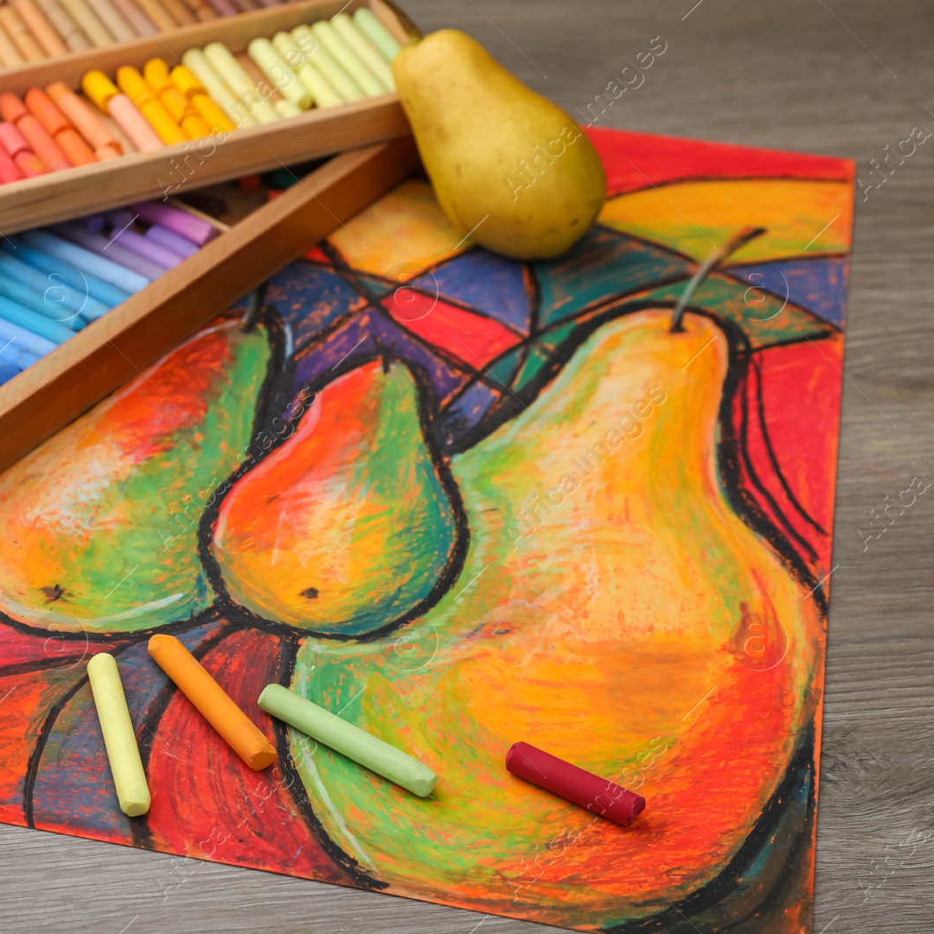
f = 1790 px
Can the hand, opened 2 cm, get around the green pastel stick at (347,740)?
Yes
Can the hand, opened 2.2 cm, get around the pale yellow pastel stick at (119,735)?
Yes
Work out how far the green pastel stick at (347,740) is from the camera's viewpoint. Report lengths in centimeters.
Approx. 55.9 cm
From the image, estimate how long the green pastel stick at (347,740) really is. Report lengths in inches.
Approx. 2.4 in
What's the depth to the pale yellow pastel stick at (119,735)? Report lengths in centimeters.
Approx. 56.0 cm
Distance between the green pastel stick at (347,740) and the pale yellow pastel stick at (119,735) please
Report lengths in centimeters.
Approx. 7.2 cm
